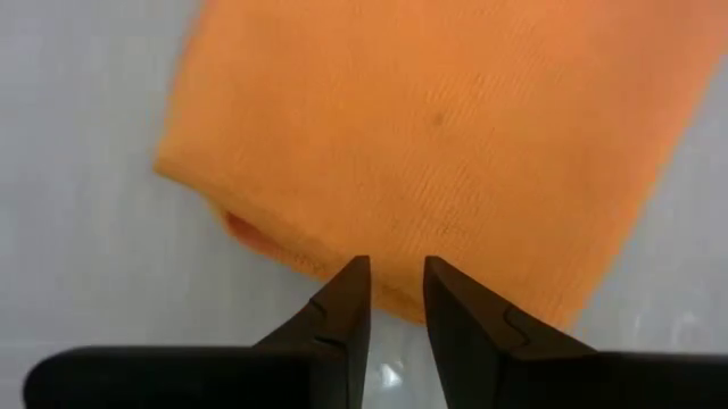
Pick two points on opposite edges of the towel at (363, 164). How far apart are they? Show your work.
Actual span: about 16.7 cm
Endpoints: (156, 164), (662, 164)
Span in pixels = 662 - 156 = 506 px
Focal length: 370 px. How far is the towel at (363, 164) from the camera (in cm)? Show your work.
Depth = focal length * actual span / span in pixels = 370 * 16.7 / 506 = 12.2 cm
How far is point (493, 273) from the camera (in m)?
0.114
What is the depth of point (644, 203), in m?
0.121
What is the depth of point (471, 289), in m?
0.082
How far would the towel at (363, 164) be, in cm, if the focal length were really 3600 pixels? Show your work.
Depth = focal length * actual span / span in pixels = 3600 * 16.7 / 506 = 118.8 cm
